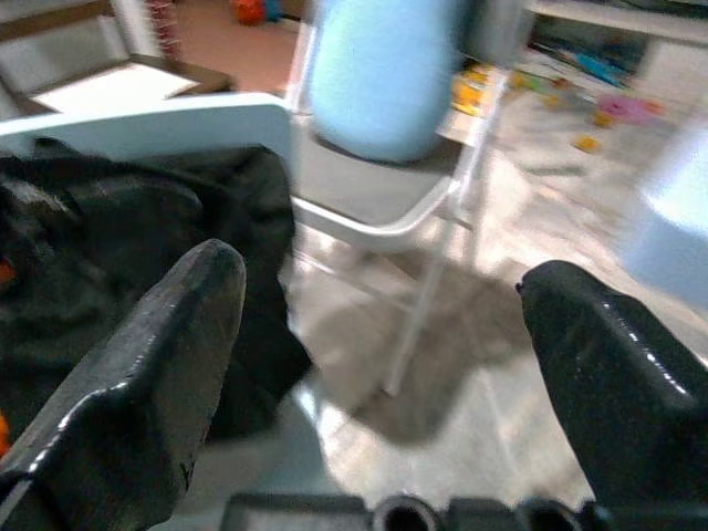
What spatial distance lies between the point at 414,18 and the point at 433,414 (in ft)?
2.411

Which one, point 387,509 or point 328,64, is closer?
point 387,509

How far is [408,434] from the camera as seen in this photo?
0.887 m

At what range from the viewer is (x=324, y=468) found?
1.898 feet

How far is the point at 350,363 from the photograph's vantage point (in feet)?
3.267

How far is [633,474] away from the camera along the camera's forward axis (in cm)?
6.7

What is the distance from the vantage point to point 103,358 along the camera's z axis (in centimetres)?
6.2

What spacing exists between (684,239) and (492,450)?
0.763 metres

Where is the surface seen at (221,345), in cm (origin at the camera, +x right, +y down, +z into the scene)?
(-2.5, 1.6, 8.5)

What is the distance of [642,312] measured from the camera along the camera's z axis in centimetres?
7.4

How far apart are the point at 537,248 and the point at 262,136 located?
0.948 meters

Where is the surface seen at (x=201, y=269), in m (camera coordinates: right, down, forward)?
(-0.027, 0.001, 0.082)

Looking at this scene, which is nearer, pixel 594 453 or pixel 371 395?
pixel 594 453

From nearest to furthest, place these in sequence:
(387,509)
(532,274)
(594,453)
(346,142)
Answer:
(387,509), (594,453), (532,274), (346,142)

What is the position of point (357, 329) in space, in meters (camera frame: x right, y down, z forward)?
(0.014, 0.156, 1.057)

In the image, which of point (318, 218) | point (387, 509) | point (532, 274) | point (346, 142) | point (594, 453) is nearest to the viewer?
point (387, 509)

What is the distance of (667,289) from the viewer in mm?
226

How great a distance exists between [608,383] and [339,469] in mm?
855

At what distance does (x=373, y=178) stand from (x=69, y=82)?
82.0 centimetres

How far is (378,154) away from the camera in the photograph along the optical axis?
2.716 feet

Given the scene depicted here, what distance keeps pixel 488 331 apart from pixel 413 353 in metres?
0.192

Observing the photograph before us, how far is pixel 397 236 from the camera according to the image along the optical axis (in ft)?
2.286
